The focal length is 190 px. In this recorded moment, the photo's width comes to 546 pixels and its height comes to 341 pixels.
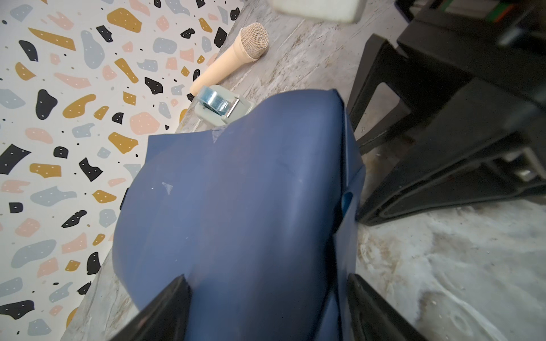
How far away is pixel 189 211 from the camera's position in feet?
0.452

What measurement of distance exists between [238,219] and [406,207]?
0.094m

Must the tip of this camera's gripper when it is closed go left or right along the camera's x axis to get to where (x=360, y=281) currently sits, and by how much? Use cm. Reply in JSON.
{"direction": "right", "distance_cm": 4.1}

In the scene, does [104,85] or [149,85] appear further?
[149,85]

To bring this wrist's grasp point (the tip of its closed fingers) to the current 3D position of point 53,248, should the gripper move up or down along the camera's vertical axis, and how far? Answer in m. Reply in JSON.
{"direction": "down", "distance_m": 0.078}

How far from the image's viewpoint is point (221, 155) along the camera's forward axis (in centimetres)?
14.3

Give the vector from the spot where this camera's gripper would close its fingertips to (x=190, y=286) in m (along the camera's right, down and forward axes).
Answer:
(-0.040, 0.001, 0.005)

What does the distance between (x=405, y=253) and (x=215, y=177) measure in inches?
5.03

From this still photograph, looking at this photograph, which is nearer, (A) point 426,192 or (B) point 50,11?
(A) point 426,192

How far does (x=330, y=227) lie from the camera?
90 millimetres

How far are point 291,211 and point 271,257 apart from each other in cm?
2.0

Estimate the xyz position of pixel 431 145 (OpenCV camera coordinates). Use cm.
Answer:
(6.5, -1.3, 7.6)

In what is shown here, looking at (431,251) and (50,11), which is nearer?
(431,251)

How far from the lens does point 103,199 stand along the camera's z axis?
433 mm

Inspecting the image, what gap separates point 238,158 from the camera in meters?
0.122

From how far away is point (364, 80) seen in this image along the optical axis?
0.116 metres

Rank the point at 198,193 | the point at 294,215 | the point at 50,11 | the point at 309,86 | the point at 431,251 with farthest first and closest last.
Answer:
the point at 50,11 > the point at 309,86 > the point at 198,193 > the point at 431,251 > the point at 294,215

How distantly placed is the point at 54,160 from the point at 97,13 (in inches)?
11.63

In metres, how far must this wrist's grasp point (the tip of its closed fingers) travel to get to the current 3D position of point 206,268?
0.033

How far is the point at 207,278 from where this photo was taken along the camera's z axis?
0.312 ft

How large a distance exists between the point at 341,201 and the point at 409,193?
1.29 inches

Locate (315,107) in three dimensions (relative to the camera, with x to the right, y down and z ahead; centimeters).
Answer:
(2.3, -3.4, 9.5)

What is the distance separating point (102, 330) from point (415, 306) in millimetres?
414

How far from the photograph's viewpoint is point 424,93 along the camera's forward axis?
0.406 ft

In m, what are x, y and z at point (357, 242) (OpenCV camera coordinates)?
(0.058, 0.038, 0.125)

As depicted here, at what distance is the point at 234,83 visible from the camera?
374mm

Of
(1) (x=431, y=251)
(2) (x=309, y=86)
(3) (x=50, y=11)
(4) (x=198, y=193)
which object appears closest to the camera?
(1) (x=431, y=251)
